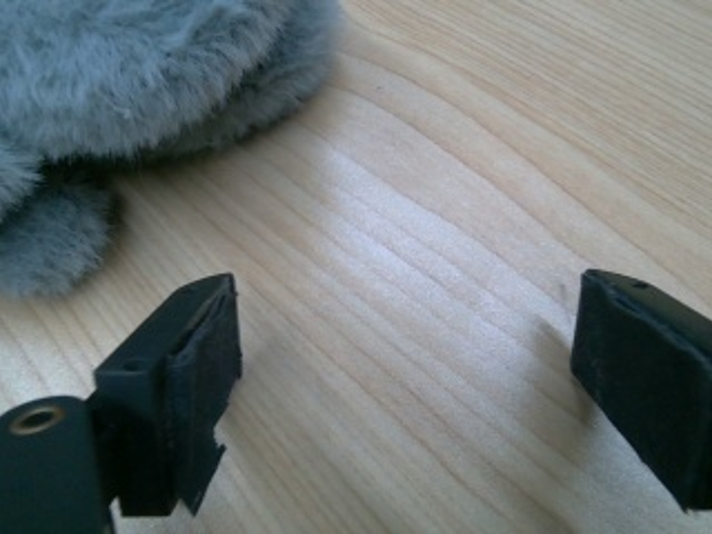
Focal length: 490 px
Would you say pixel x=388, y=272 sits under 30 centimetres away from the camera? Reply YES or NO.
YES.
Please report the distance between the lens and the mitten @ x=61, y=90. (in cm) Tell me briefly.
The camera is separated from the mitten @ x=61, y=90 by 9.5 centimetres.
How much distance lies between pixel x=288, y=390 and the mitten @ x=61, y=90, point to point in cm? Tell me briefly.
Pixel x=288, y=390 and the mitten @ x=61, y=90 sit about 7.5 centimetres from each other.
What's the depth of pixel x=288, y=390 in this frame in cm? Tell me briefly.
Pixel x=288, y=390 sits 10.3 centimetres from the camera.
please estimate depth for pixel x=512, y=196
(in cm) Tell me briefly.
Relative to the camera, pixel x=512, y=196 sits at a depth of 12.3 centimetres.
What depth would a depth sensor at the camera report for pixel x=590, y=283 in cm? Tell me briefly.
Relative to the camera, pixel x=590, y=283 sits at a depth of 8.4 centimetres.
